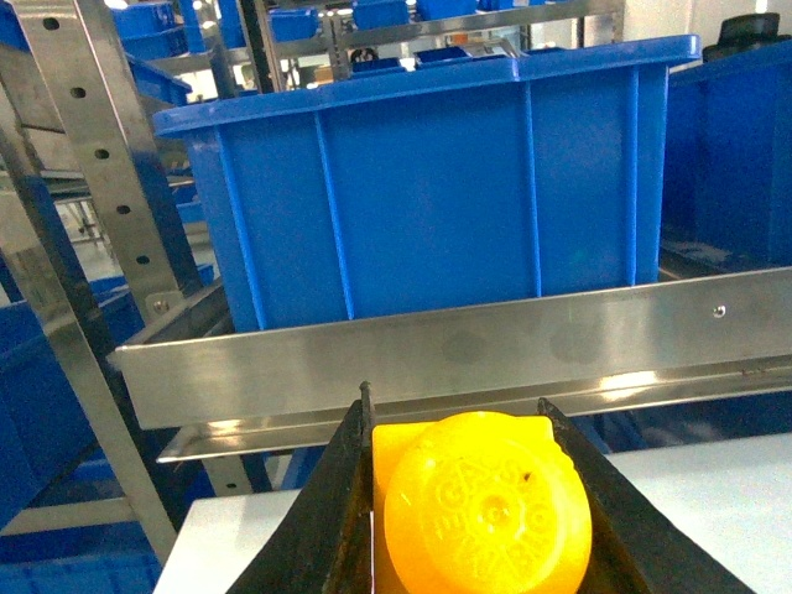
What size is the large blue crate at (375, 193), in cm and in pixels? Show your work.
Actual span: about 30.6 cm
Edge pixels: (206, 214), (662, 159)
Span in the image = sqrt((662 - 206)^2 + (214 - 159)^2) = 459 px
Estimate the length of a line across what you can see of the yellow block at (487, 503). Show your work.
Actual span: about 3.0 cm
Edge pixels: (375, 503), (587, 503)
Span in the image = 587 - 375 = 212 px
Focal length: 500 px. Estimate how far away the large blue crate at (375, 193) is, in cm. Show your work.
Distance = focal length * actual span / span in the image = 500 * 30.6 / 459 = 33.3 cm
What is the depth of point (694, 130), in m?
0.452
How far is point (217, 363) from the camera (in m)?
0.365
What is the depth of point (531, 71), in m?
0.298
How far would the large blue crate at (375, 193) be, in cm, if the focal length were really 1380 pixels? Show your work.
Distance = focal length * actual span / span in the image = 1380 * 30.6 / 459 = 92.0 cm
